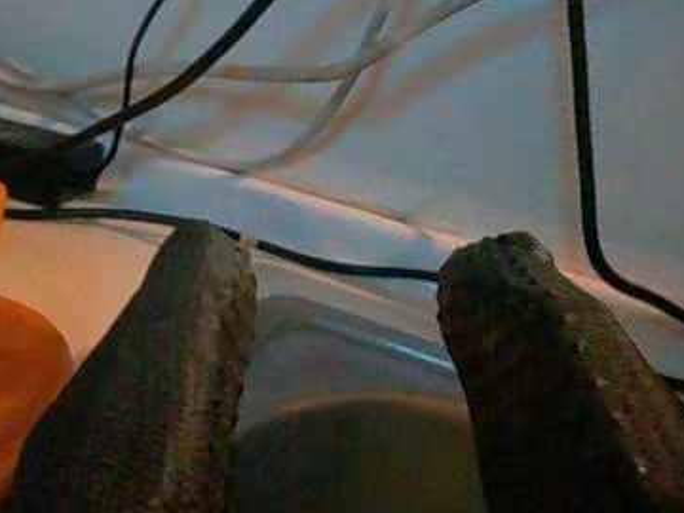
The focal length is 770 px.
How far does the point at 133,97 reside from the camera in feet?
1.393

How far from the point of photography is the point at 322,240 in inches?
16.48

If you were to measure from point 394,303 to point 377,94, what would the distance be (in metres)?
0.111

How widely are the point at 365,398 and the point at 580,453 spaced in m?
0.244

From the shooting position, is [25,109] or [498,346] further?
[25,109]

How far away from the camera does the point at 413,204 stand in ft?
1.363

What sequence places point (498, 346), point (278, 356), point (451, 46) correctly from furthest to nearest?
point (451, 46) > point (278, 356) > point (498, 346)

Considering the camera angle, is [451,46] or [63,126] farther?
[63,126]

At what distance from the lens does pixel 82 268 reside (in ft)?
1.158

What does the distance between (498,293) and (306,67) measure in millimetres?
294

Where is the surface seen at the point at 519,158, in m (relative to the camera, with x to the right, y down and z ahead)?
(0.090, -0.051, 0.391)

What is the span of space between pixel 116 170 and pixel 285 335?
0.172 m

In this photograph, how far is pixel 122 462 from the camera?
0.061 metres

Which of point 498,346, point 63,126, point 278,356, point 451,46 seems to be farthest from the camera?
point 63,126

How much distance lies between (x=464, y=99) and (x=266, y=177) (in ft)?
0.395

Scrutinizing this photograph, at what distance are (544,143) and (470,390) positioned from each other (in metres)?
0.307

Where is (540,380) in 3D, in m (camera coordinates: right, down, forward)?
(0.020, 0.013, 0.080)

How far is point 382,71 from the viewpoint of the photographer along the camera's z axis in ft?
1.302

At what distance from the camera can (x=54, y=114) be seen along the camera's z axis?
44.7cm

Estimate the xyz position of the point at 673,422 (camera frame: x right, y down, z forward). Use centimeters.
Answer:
(2.9, 1.5, 7.0)

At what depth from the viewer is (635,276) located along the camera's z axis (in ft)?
1.286

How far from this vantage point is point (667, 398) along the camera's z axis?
0.073 m
